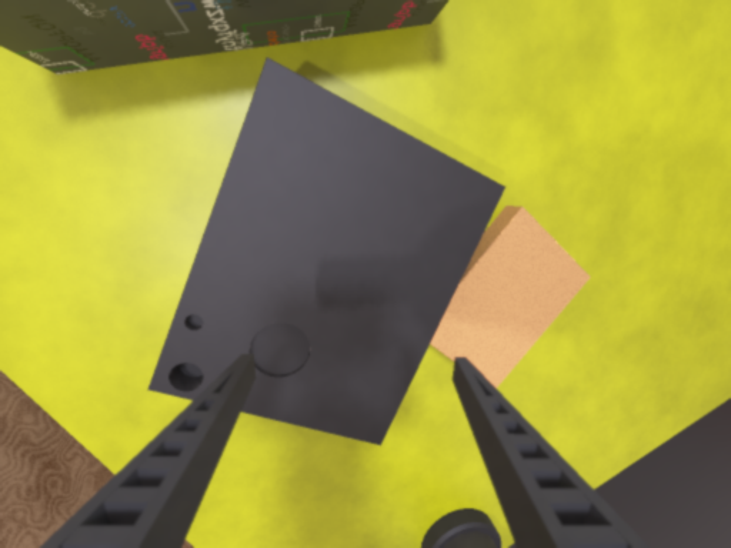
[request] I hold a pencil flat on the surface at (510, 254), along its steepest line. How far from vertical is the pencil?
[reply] approx. 90°
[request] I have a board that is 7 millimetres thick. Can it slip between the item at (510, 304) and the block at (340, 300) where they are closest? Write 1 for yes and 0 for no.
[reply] 1
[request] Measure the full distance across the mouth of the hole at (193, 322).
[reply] approx. 11 millimetres
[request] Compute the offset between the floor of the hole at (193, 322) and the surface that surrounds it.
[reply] approx. 8 millimetres
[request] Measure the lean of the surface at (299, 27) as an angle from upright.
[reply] approx. 0°
